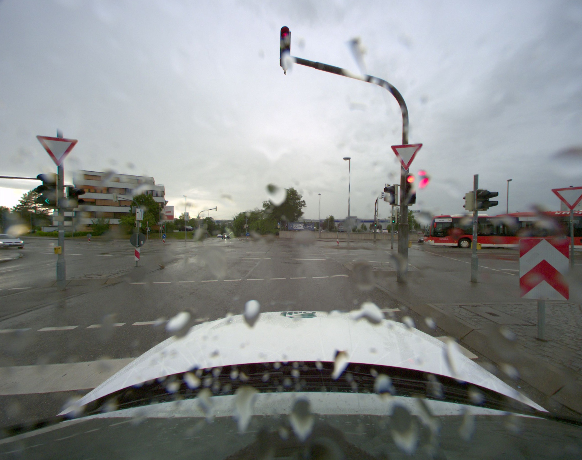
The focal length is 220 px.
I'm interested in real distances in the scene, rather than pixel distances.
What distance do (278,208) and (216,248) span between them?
32.6m

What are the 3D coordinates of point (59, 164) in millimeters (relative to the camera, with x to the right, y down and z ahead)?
(-6266, -1674, 5786)

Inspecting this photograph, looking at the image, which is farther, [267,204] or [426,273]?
[267,204]

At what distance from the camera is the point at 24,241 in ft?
72.8

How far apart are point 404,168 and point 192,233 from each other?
66.1 m

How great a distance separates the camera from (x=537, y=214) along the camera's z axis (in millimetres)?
17559

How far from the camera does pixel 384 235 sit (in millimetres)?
33249

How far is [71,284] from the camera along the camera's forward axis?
633 cm

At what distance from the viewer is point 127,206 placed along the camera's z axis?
192ft

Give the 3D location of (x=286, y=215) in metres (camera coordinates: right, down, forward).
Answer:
(-1.94, -2.79, 48.00)

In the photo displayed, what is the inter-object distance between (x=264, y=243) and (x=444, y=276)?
2119 cm

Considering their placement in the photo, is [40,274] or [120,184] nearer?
[40,274]

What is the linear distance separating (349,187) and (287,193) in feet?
98.2

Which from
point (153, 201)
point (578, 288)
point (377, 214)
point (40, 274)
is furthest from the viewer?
point (153, 201)

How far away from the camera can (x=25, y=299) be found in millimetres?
5035

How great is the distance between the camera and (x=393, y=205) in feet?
20.8

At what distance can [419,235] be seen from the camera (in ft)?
105

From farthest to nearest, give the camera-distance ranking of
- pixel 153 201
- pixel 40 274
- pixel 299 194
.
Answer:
pixel 153 201, pixel 299 194, pixel 40 274

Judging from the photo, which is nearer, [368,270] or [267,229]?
[368,270]

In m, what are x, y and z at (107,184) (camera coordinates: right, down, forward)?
(-48.30, -11.18, 56.09)

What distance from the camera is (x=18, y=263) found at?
461 inches

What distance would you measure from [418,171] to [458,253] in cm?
376

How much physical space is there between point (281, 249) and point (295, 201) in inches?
1277
